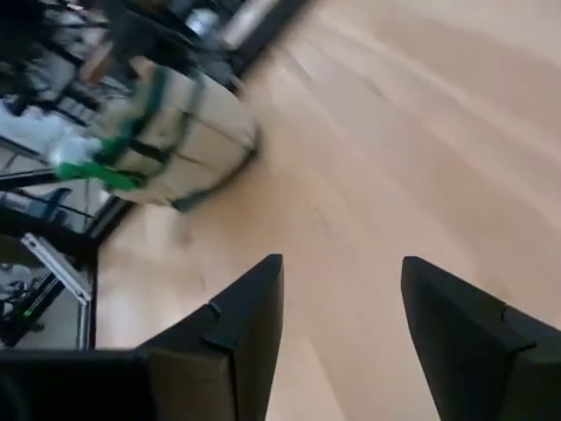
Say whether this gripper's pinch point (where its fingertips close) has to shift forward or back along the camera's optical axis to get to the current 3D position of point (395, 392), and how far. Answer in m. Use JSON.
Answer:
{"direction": "forward", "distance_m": 0.134}

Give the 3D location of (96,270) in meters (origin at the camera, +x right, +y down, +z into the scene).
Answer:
(-0.318, 0.105, 0.685)

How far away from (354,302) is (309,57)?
1.126 feet

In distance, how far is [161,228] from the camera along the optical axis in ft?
1.903

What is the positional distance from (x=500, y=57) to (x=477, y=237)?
0.157m

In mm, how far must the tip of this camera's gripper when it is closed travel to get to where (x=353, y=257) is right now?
211

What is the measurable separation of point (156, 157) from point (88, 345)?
1.080ft

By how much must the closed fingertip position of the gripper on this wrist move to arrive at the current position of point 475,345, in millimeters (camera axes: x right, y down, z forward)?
(15, 7, -42)

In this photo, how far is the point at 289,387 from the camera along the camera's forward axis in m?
0.302

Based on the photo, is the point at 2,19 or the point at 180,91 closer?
the point at 2,19

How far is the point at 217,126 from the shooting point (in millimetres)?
435

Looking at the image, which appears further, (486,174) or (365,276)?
(365,276)

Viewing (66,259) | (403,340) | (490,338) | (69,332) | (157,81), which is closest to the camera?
(490,338)

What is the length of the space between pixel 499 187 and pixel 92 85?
186.1 cm

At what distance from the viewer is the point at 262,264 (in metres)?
0.100

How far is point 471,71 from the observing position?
307 millimetres

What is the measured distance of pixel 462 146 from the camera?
28.4 centimetres

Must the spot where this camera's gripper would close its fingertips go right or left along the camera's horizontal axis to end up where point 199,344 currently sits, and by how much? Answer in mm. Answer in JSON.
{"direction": "left", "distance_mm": 32}

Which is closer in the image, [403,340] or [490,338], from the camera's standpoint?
[490,338]

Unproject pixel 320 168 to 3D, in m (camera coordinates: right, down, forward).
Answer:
(0.042, -0.043, 0.389)

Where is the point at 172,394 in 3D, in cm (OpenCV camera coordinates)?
(-1.2, 2.0, 4.2)

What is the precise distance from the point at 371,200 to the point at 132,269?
411 millimetres

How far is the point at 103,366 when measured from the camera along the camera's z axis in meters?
0.037

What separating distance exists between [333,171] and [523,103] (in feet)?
0.565

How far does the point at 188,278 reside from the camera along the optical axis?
1.549 feet

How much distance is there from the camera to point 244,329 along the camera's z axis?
0.068m

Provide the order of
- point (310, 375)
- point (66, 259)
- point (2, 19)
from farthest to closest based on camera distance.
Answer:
point (66, 259), point (2, 19), point (310, 375)
